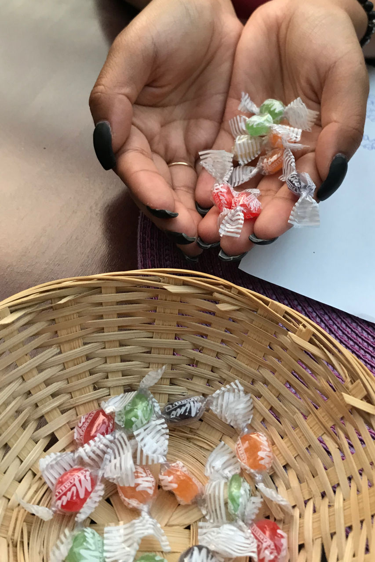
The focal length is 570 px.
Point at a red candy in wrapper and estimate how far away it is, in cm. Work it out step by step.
Pixel: (226, 192)
Edge pixels: (217, 150), (238, 235)
Span in the image = √((238 - 217)² + (235 - 150)²) = 88 px
Actual span ≈ 3.9 cm
Depth = focal length × actual span / span in the image = 570 × 3.9 / 88 = 25.3 cm
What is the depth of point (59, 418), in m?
0.229
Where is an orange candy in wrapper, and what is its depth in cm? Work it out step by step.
Pixel: (249, 440)
Edge pixels: (227, 385), (289, 512)
Span in the image = √((289 - 227)² + (512 - 385)²) = 141 px
Actual span ≈ 5.5 cm
Depth = focal length × actual span / span in the image = 570 × 5.5 / 141 = 22.2 cm
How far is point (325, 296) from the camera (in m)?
0.262
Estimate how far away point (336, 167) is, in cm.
23.0
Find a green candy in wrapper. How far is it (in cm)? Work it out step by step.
Pixel: (238, 495)
Edge pixels: (237, 516), (238, 474)
Span in the image = √((238 - 237)² + (516 - 474)²) = 42 px
Actual span ≈ 1.6 cm
Depth = focal length × actual span / span in the image = 570 × 1.6 / 42 = 21.7 cm
